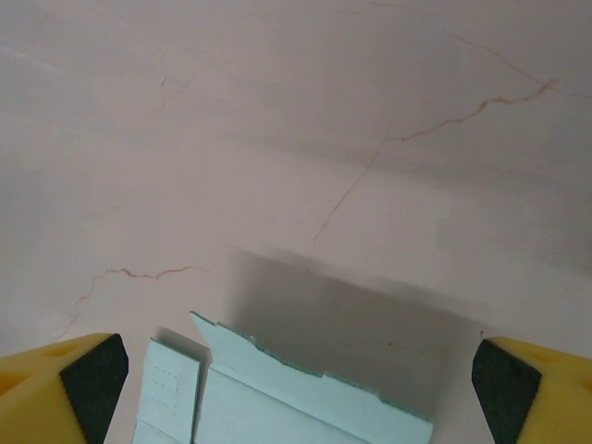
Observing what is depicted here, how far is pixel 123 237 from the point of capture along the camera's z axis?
20.1cm

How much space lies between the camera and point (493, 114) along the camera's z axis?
12.5 cm

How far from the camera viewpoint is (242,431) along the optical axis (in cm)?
16.4

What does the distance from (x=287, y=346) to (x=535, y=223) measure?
0.344 feet

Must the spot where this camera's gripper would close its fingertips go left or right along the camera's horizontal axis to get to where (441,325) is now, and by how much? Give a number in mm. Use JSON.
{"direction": "right", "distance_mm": 52}

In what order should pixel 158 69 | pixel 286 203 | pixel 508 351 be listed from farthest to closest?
pixel 158 69
pixel 286 203
pixel 508 351

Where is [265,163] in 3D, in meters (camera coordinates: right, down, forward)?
(-0.013, -0.026, 0.163)

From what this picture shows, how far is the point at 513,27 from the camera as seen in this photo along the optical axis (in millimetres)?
123

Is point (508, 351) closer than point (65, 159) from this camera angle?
Yes

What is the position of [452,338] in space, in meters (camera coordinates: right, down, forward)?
(0.056, 0.041, 0.128)

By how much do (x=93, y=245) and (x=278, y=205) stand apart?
124 millimetres

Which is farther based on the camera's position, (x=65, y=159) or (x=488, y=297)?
(x=65, y=159)

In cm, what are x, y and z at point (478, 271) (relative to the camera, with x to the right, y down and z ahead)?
(6.4, 1.7, 12.5)

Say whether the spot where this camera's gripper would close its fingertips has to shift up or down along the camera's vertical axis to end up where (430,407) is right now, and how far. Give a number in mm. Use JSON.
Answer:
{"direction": "down", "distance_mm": 34}

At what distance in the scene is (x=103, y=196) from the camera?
21.0 centimetres

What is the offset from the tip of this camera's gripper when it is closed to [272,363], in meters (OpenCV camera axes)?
(-0.009, 0.018, 0.039)

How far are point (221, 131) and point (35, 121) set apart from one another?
0.510 feet

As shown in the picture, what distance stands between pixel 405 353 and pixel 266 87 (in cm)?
12.6

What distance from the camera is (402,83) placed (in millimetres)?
138

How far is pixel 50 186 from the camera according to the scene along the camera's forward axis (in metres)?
0.23

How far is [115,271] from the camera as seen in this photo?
0.667ft

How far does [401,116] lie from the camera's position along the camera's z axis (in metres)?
0.14

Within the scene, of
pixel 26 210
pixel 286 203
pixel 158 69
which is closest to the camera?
pixel 286 203

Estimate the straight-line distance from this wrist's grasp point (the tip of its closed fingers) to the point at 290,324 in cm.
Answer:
6.3

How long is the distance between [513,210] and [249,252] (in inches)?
4.16

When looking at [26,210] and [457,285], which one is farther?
[26,210]

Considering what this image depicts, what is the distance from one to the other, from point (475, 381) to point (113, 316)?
7.30 inches
